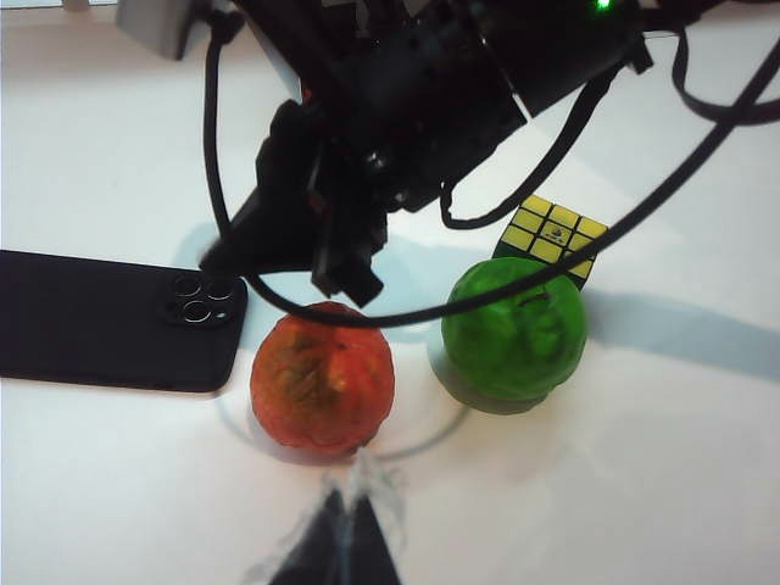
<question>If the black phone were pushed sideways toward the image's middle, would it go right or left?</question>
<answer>right</answer>
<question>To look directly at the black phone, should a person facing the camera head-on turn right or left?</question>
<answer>right</answer>
